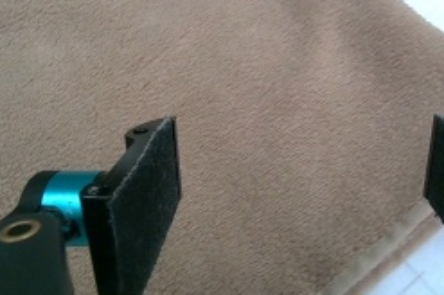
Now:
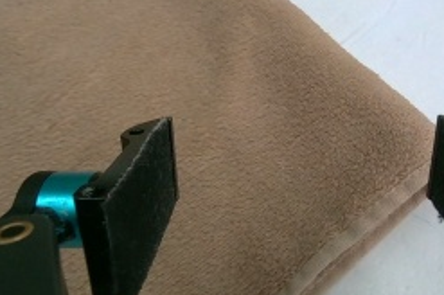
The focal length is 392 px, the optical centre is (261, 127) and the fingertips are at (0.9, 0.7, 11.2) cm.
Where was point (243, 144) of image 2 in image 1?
[333, 107]
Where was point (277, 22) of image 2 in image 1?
out of view
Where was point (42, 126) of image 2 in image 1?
[137, 84]
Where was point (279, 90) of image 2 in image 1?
[366, 59]
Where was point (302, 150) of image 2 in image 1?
[393, 113]
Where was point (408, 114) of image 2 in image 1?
out of view
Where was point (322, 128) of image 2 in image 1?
[413, 93]
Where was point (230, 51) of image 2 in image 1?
[316, 22]
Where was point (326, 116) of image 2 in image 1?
[416, 81]
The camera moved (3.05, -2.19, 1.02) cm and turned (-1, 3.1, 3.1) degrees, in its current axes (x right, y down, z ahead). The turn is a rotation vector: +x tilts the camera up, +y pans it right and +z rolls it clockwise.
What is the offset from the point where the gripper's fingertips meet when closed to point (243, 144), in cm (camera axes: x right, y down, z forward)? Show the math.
Match in image 1: (333, 107)
Lens distortion: small
Corrected for the turn = (333, 107) rotated by (1, -3.1, -3.1) degrees = (310, 97)
Parallax in x = 310 - 243 = 67 px
Pixels from centre = 310 - 261 = 49 px
Depth = (focal length * move right - pixels from centre * move ahead) / parallax = (392 * 3.05 - 49 * 1.02) / 67 = (1195.6 - 49.98) / 67 = 1145.62 / 67 = 17.1 cm
Right of the camera = (x - centre x) * depth / focal length = (243 - 261) * 17.1 / 392 = -0.8 cm
Down from the camera = (y - centre y) * depth / focal length = (144 - 127) * 17.1 / 392 = 0.7 cm
From the fingertips = (right, down, depth) - fingertips = (-0.8, 0.7, 17.1) - (0.9, 0.7, 11.2) = (-1.7, 0.0, 5.9) cm
Is that point where the fingertips would close? no
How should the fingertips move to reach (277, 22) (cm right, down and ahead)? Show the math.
Match in image 1: out of view, so can't triangulate
Estimated depth ≈ 19.5 cm
Right of the camera = (x - centre x) * depth / focal length = (277 - 261) * 19.5 / 392 = 0.8 cm
Down from the camera = (y - centre y) * depth / focal length = (22 - 127) * 19.5 / 392 = -5.2 cm
From the fingertips = (right, down, depth) - fingertips = (0.8, -5.2, 19.5) - (0.9, 0.7, 11.2) = (-0.1, -5.9, 8.3) cm
Is that point where the fingertips would close? no
